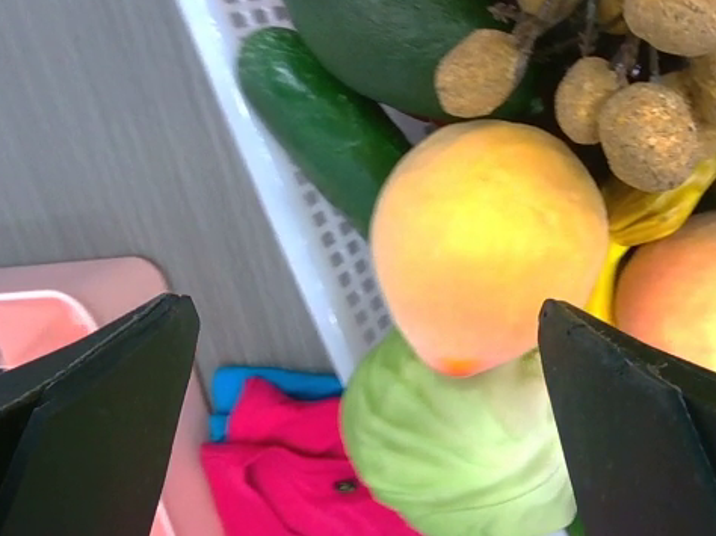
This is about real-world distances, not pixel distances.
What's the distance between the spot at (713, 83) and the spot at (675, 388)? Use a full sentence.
The direct distance between the spot at (713, 83) and the spot at (675, 388) works out to 8.5 cm.
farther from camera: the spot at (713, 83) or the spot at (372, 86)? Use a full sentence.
Of the spot at (713, 83) and the spot at (372, 86), the more remote from the camera is the spot at (372, 86).
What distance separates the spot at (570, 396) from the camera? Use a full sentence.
The camera is separated from the spot at (570, 396) by 12.7 cm.
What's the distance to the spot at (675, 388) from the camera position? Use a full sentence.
The estimated depth of the spot at (675, 388) from the camera is 8.7 cm.
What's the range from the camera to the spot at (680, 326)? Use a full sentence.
Along the camera's viewing axis, the spot at (680, 326) is 18.2 cm out.
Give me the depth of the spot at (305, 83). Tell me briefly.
The spot at (305, 83) sits 22.2 cm from the camera.
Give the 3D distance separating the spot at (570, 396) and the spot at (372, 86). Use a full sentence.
The spot at (372, 86) lies at a distance from the spot at (570, 396) of about 12.3 cm.
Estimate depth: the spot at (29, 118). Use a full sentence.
The estimated depth of the spot at (29, 118) from the camera is 43.4 cm.
